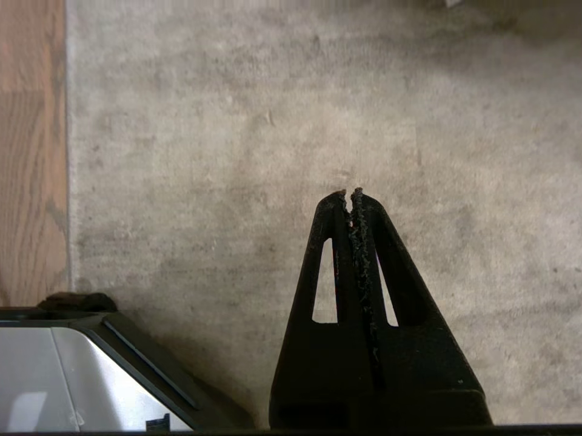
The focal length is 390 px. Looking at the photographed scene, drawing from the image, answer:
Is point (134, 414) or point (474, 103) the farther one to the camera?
point (474, 103)

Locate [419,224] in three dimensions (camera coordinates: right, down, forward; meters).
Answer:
(0.191, 0.008, 0.576)

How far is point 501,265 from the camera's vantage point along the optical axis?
0.56m

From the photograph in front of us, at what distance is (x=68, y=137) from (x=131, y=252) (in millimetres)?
204

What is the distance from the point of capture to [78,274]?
0.60m

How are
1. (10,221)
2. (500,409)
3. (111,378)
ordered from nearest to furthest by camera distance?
(111,378), (500,409), (10,221)

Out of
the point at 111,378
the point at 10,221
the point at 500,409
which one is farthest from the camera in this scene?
the point at 10,221

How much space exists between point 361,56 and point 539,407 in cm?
57.9

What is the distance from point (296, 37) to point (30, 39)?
418 millimetres

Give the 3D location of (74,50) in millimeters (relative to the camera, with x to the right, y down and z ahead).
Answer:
(-334, -260, 631)

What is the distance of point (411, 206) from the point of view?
0.58m

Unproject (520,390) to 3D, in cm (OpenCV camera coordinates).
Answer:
(33.0, 24.7, 54.7)

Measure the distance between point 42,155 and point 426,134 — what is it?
1.926 ft

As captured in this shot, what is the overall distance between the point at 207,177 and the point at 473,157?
1.319 feet

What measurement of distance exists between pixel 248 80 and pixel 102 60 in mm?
230

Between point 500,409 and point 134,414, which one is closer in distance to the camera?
point 134,414

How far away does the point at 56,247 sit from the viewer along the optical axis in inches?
24.05

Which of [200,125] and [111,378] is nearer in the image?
[111,378]

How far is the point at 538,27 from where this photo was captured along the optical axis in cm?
59.3

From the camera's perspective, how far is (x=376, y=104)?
597 millimetres

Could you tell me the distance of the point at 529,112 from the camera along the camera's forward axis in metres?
0.58

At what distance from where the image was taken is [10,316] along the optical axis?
0.38 meters

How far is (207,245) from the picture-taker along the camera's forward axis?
0.59 metres
